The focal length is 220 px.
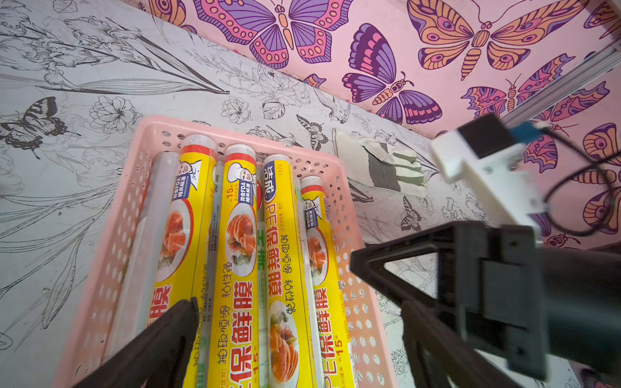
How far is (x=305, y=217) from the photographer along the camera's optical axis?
306mm

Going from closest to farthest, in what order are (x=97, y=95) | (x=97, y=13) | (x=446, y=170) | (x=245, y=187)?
(x=446, y=170)
(x=245, y=187)
(x=97, y=95)
(x=97, y=13)

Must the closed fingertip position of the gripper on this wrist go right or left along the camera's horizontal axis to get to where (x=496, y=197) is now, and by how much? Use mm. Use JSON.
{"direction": "right", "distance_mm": 126}

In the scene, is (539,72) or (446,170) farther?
(539,72)

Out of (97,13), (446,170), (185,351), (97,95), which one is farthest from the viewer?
(97,13)

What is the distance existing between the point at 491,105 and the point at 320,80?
0.517 meters

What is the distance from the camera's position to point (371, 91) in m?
0.597

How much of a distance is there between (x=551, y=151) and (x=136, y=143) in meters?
0.909

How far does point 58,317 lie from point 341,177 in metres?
0.321

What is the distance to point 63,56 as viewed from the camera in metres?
0.306

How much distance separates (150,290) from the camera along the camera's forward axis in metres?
0.190

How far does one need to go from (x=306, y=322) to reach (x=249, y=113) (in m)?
0.341

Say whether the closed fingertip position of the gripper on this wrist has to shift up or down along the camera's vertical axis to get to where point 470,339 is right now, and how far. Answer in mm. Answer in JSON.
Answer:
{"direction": "down", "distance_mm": 23}

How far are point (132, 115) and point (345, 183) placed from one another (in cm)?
31.3

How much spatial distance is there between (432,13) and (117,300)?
670 millimetres

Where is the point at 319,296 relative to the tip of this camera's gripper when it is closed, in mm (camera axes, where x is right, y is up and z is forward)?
(22, -66, 160)

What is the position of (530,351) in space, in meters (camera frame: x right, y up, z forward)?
(0.109, -0.071, 0.102)

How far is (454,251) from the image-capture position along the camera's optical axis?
136 mm

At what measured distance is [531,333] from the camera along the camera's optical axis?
0.104 meters

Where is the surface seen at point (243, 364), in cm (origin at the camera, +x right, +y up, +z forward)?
(-4.2, -12.2, 16.3)

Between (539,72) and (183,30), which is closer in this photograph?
(183,30)

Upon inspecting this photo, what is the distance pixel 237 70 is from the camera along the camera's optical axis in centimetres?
45.0

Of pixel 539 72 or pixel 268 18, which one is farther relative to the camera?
pixel 539 72

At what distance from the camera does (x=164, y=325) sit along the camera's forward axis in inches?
2.93

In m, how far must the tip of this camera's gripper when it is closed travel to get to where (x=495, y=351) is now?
0.103

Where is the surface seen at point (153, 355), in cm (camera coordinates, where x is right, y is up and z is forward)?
(-4.4, -4.7, 6.5)

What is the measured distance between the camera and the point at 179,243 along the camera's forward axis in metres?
0.183
